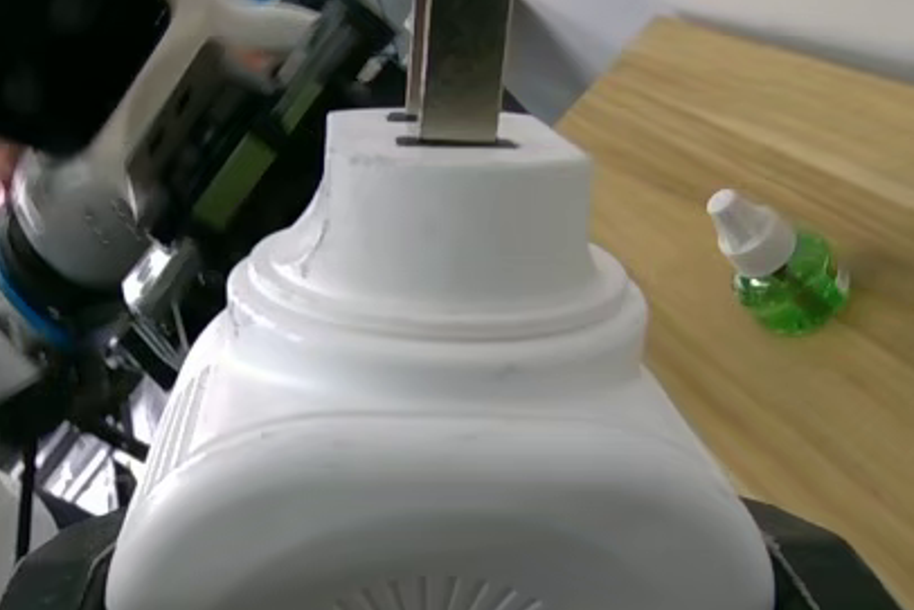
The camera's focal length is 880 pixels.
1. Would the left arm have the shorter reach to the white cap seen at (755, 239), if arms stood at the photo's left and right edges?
no
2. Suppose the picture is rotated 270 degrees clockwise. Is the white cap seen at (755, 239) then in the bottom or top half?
top
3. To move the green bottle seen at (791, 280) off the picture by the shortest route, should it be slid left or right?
right
